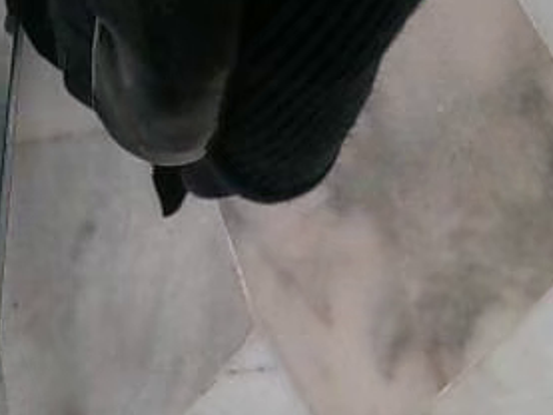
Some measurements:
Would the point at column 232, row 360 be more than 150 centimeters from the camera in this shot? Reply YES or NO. NO
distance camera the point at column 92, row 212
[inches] It's 24.7 inches away.
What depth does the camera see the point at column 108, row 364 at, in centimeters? The camera is 65.7 centimeters from the point at column 108, row 364.
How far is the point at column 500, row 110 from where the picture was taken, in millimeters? Maybe 658 millimeters.
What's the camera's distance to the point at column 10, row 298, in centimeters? The depth is 63.4 centimeters.
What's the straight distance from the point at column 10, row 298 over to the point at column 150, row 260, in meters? Around 0.117 meters.
